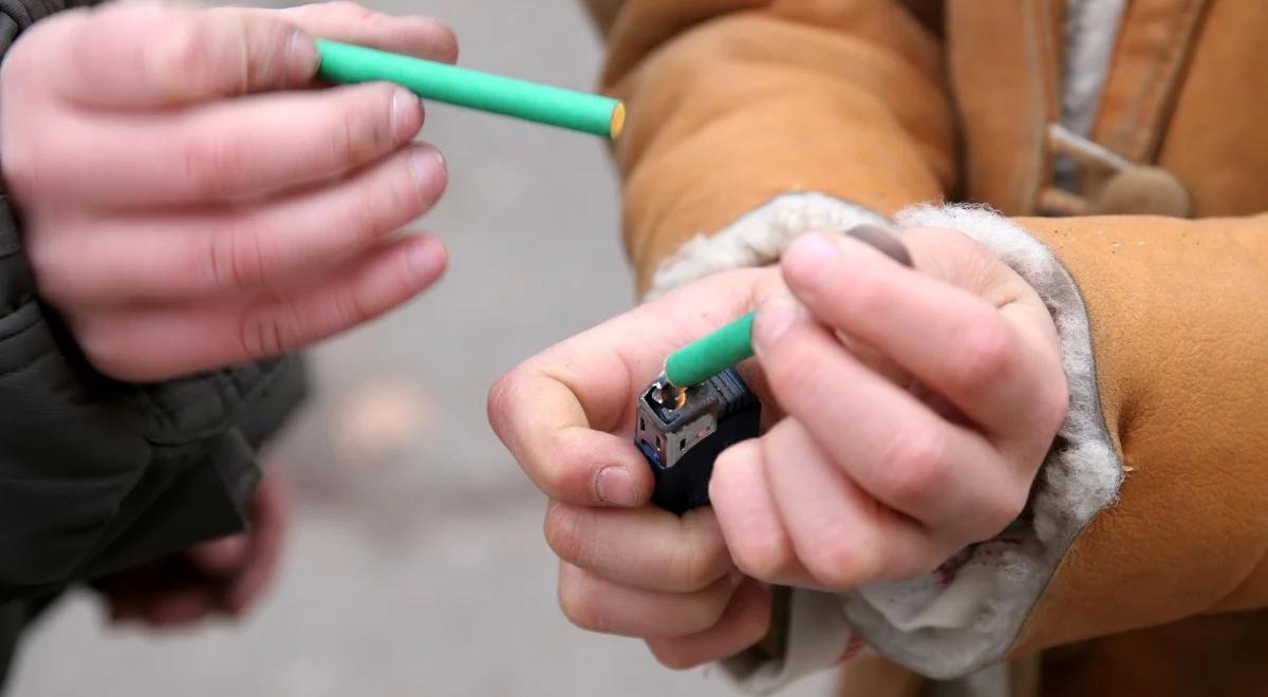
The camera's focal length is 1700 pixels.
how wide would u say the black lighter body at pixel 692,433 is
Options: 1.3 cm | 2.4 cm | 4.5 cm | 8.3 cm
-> 2.4 cm
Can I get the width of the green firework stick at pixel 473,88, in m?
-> 0.008 m
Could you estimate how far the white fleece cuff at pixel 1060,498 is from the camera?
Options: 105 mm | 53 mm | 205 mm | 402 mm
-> 402 mm
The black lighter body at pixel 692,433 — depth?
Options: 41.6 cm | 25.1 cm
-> 41.6 cm
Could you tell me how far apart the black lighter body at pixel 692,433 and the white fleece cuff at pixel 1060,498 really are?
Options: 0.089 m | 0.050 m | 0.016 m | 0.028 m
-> 0.089 m
